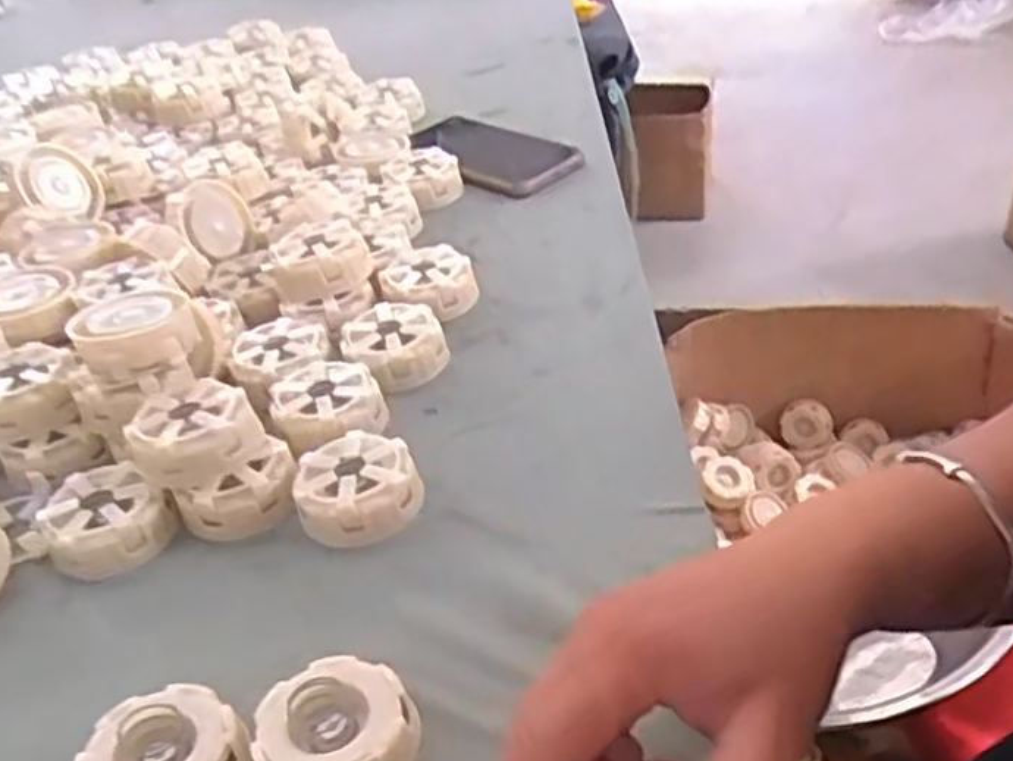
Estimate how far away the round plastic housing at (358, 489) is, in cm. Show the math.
Endpoints: (292, 489), (425, 489)
Actual span ≈ 6.7 cm
Span in the image = 425 - 292 = 133 px
Focal length ≈ 960 px
Distance from the camera = focal length * actual span / span in the image = 960 * 6.7 / 133 = 48.4 cm
